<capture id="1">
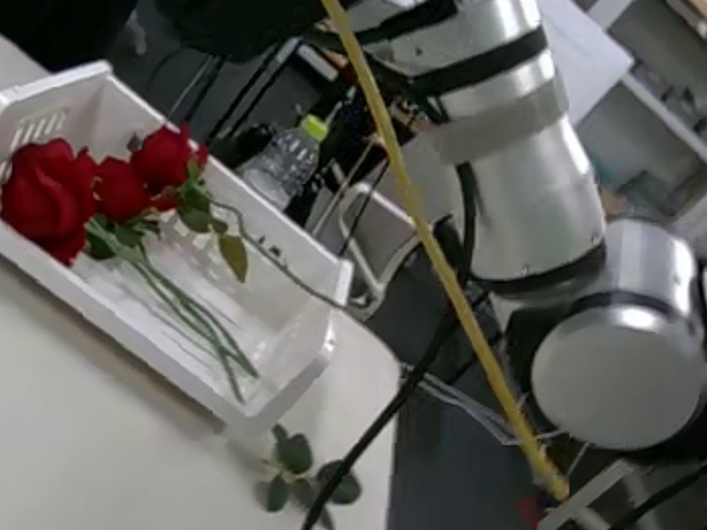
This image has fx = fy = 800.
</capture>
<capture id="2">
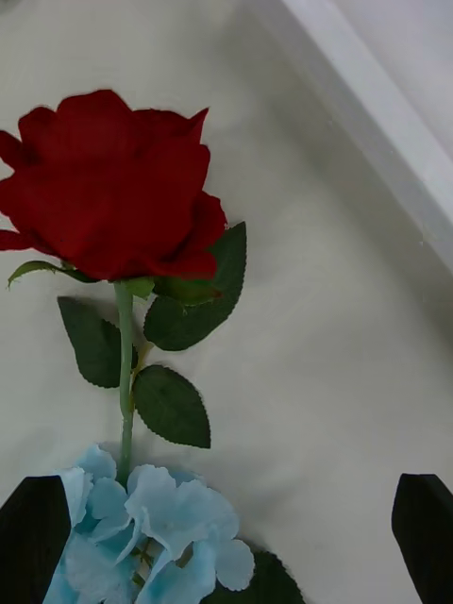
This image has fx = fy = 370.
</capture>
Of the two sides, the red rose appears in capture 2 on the left.
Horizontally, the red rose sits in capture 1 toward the left.
